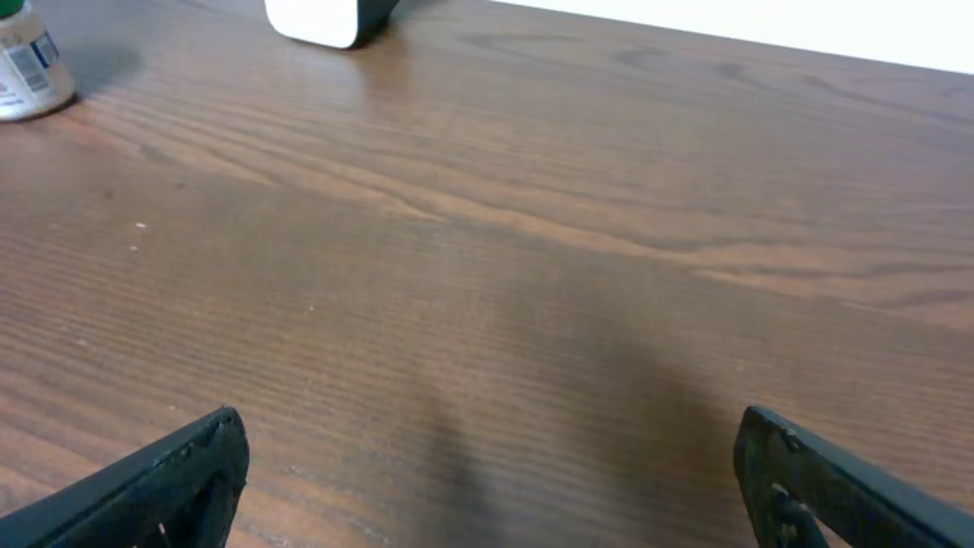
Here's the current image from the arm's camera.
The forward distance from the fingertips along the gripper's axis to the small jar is 27.9 cm.
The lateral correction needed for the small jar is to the left.
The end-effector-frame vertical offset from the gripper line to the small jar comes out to 5.3 cm up.
